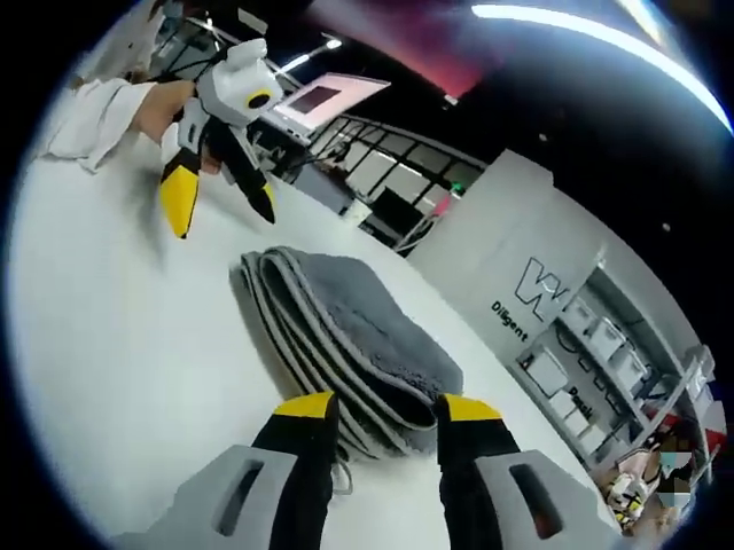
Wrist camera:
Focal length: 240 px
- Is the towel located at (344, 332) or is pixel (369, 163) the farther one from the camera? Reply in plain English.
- Pixel (369, 163) lies farther out.
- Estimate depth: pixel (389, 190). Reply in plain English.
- Approximately 152.5 inches.
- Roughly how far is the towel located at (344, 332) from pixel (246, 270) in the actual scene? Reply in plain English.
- Roughly 3.7 inches in a straight line.
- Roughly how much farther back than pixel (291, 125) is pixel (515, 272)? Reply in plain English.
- Just about 73.9 inches.
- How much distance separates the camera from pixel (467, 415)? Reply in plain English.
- 3.3 inches or so.
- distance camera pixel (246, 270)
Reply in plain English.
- Maybe 6.7 inches.
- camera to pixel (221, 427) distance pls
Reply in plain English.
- Close to 3.3 inches.
